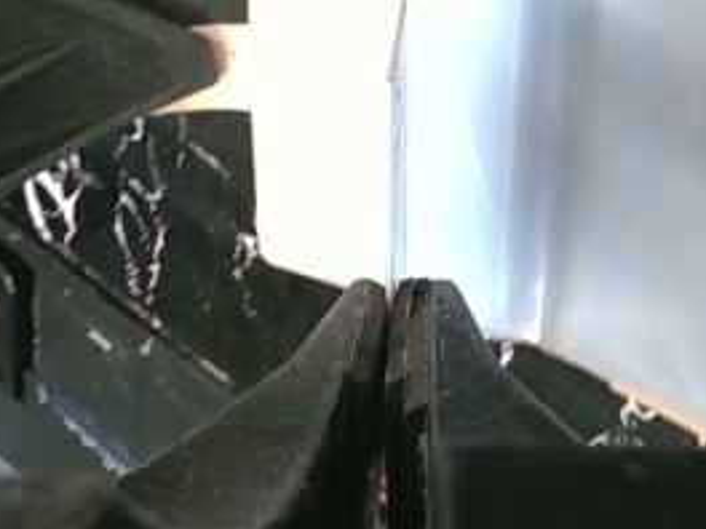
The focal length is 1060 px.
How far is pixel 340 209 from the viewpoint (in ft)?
0.858

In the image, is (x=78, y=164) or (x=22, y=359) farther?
(x=22, y=359)

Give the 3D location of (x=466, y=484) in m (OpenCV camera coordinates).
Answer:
(0.004, 0.007, 0.035)

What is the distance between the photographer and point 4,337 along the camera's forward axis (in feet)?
1.375

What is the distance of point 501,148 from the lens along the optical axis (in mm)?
224

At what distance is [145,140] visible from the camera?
317mm

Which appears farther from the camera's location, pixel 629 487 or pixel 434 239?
pixel 434 239

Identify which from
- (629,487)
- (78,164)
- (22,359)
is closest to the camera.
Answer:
(629,487)

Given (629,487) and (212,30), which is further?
(212,30)

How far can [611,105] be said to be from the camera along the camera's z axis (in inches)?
8.03

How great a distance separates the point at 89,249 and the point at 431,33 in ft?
0.585

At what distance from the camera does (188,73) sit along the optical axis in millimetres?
244

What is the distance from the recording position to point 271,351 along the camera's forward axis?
31.6 cm

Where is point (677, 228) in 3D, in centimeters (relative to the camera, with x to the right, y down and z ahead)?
(6.4, -0.7, 20.3)

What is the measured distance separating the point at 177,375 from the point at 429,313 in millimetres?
246

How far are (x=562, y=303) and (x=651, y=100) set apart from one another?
0.053 meters

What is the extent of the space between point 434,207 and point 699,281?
6.4 cm

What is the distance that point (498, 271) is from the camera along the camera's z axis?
236mm

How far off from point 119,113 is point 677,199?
0.124 m

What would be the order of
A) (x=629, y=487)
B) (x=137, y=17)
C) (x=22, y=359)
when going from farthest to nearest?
(x=22, y=359) > (x=137, y=17) > (x=629, y=487)

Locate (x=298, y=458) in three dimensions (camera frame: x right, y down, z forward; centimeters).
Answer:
(-0.4, 1.5, 8.3)

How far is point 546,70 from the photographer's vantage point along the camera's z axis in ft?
0.692
